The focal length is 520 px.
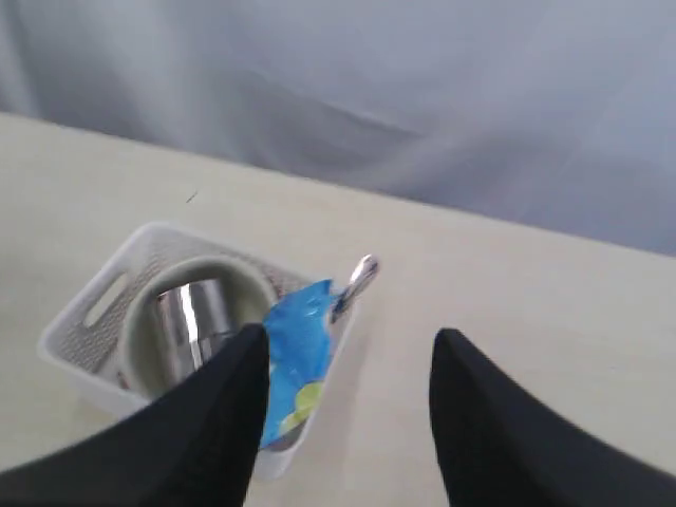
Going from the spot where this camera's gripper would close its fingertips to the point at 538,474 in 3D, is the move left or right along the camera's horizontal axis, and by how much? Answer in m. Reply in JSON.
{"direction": "right", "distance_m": 0.022}

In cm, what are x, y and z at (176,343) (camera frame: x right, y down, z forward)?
(-12.5, 8.7, 40.6)

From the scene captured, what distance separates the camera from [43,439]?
443mm

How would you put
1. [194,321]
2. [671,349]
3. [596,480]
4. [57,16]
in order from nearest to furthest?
[596,480] → [194,321] → [671,349] → [57,16]

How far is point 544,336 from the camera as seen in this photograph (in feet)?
1.884

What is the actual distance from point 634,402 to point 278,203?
0.448 metres

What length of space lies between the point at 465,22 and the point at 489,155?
9.80 inches

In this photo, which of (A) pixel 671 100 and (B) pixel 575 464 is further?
(A) pixel 671 100

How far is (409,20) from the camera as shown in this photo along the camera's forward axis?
0.785m

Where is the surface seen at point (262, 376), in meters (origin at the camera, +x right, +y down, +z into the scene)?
(-0.016, 0.030, 0.110)

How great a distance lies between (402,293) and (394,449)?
17.3 centimetres

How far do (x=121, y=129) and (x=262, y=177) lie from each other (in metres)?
0.489

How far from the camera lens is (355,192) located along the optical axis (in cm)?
68.5

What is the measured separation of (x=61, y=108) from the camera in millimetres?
1019

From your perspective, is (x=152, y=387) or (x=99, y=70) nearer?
(x=152, y=387)

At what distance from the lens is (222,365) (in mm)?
94

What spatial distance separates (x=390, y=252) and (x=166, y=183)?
11.50 inches

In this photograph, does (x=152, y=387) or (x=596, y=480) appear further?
(x=152, y=387)

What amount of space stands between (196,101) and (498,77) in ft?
1.731

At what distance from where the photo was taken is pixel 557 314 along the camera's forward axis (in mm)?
596

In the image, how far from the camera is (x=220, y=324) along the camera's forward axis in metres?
0.409

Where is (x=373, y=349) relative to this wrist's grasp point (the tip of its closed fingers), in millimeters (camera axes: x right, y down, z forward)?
(36, 87, 417)

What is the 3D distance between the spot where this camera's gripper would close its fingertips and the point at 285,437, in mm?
310

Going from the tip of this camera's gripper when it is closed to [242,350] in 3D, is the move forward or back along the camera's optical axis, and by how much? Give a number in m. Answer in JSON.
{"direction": "back", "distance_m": 0.020}

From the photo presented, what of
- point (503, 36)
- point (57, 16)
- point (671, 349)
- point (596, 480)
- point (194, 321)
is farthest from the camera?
point (57, 16)

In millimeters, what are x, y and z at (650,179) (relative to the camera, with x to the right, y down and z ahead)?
(525, -89, 881)

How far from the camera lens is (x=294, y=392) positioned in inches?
14.17
